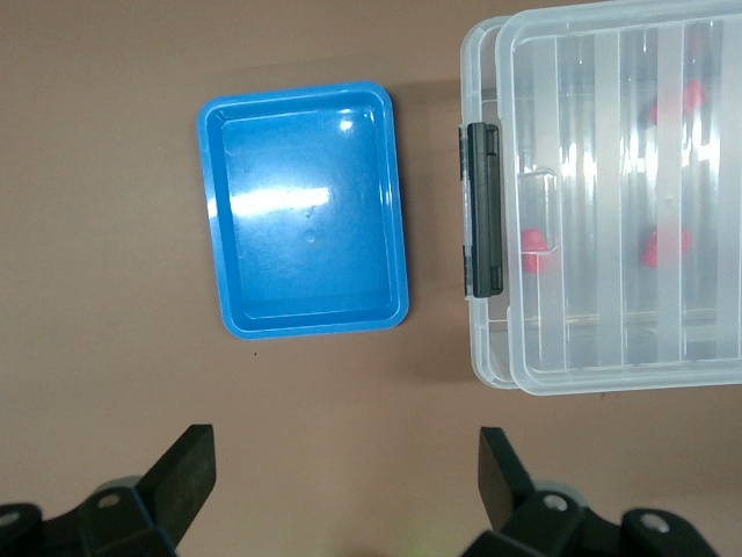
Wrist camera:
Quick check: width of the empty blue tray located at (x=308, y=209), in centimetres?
roughly 26.4 cm

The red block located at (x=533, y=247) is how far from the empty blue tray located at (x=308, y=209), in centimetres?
roughly 31.2 cm

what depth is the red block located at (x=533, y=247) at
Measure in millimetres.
roughly 486 mm

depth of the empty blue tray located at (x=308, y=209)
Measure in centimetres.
roughly 63.6 cm

